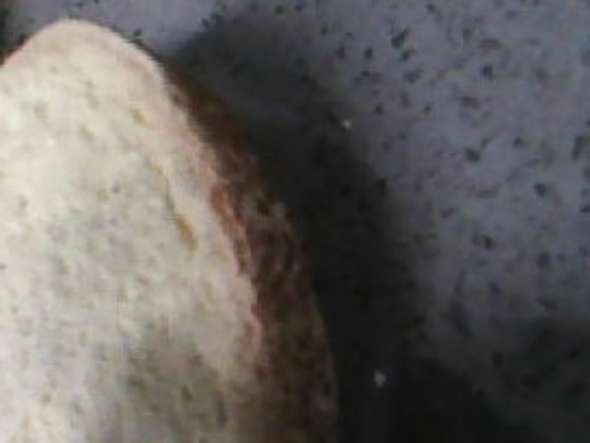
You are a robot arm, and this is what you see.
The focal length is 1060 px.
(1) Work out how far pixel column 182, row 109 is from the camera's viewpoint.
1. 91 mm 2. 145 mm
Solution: 2
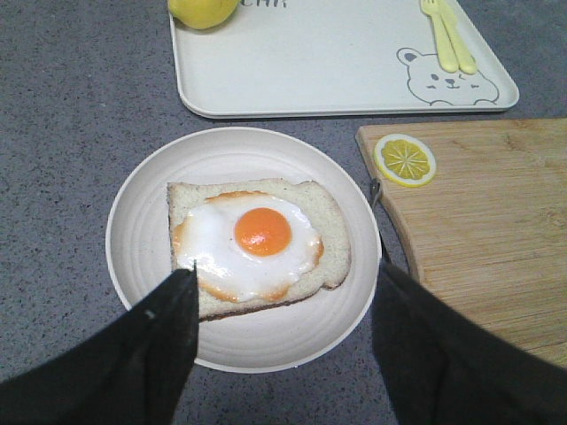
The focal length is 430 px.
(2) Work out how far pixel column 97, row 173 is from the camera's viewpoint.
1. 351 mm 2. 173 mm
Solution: 1
